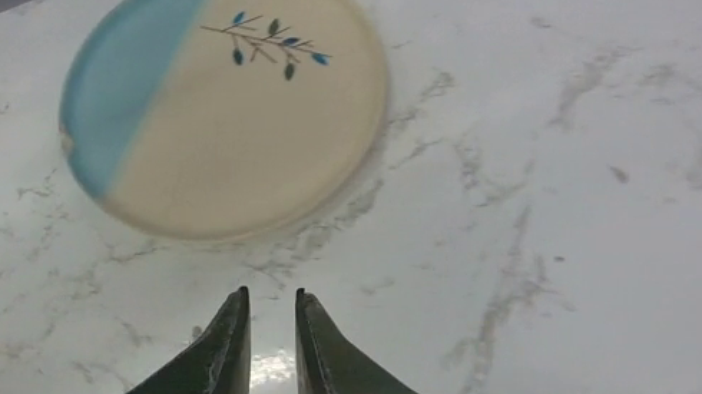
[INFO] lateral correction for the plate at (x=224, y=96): Left.
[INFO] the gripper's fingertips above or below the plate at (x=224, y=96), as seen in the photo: Below.
